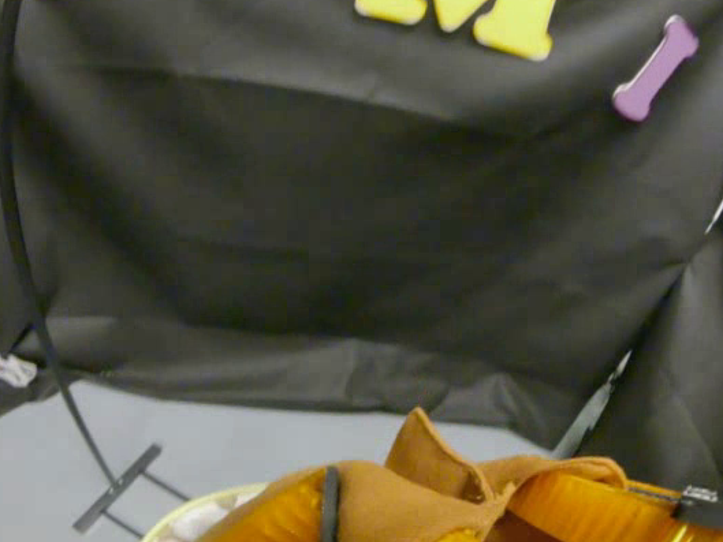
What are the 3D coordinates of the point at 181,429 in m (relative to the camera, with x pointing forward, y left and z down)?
(0.879, 0.416, 0.415)

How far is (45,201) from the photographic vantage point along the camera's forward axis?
2.055 ft

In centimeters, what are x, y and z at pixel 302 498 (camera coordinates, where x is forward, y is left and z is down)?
(11.3, 1.7, 7.8)

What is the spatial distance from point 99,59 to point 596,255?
1.00 m

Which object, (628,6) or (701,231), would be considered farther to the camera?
(701,231)

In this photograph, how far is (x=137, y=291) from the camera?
781 mm

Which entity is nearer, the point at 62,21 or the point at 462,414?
the point at 62,21

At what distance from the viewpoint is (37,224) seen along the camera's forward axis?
25.73 inches

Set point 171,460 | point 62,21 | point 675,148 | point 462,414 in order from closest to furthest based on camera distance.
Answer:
1. point 62,21
2. point 675,148
3. point 171,460
4. point 462,414

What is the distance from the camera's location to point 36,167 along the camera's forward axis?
0.58 m

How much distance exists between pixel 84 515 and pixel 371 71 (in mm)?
1060

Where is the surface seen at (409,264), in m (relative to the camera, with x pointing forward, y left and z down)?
(0.801, -0.089, -0.014)

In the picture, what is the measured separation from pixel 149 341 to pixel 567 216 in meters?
0.92

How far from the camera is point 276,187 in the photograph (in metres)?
0.67

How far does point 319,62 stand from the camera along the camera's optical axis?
0.55 m

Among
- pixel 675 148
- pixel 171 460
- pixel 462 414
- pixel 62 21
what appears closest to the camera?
pixel 62 21

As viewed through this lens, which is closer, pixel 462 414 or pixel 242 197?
pixel 242 197

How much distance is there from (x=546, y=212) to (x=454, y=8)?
43.7 centimetres

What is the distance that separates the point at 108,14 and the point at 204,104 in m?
0.24

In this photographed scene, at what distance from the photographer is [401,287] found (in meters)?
0.84

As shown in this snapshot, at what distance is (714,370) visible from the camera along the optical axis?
0.64 m

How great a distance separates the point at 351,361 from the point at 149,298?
461 mm

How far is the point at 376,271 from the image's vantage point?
0.80 metres
